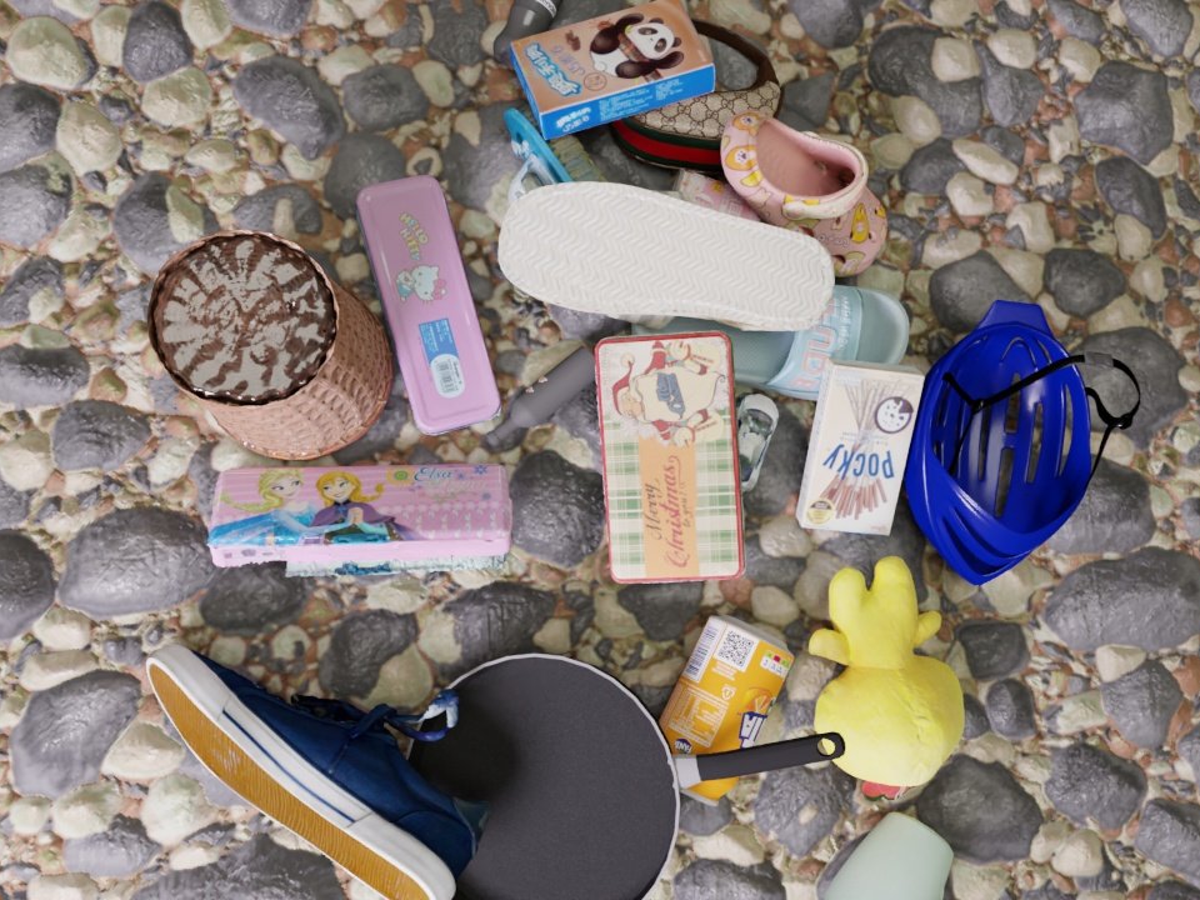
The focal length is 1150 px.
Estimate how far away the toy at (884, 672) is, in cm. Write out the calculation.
Edge pixels: (844, 568), (908, 791)
Real span across the view ≈ 19.6 cm
Apparent span = √((908 − 844)² + (791 − 568)²) = 232 px
Depth = focal length × real span / apparent span = 1150 × 19.6 / 232 = 97.2 cm
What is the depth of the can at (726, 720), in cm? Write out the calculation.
Edge pixels: (764, 631), (685, 793)
Real span across the view ≈ 14.9 cm
Apparent span = √((764 − 685)² + (793 − 631)²) = 180 px
Depth = focal length × real span / apparent span = 1150 × 14.9 / 180 = 95.2 cm
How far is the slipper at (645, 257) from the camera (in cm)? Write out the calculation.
Edge pixels: (501, 230), (833, 291)
Real span across the view ≈ 27.5 cm
Apparent span = √((833 − 501)² + (291 − 230)²) = 338 px
Depth = focal length × real span / apparent span = 1150 × 27.5 / 338 = 93.6 cm
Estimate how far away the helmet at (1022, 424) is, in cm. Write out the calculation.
Edge pixels: (1106, 354), (959, 575)
Real span across the view ≈ 21.7 cm
Apparent span = √((1106 − 959)² + (575 − 354)²) = 265 px
Depth = focal length × real span / apparent span = 1150 × 21.7 / 265 = 94.2 cm
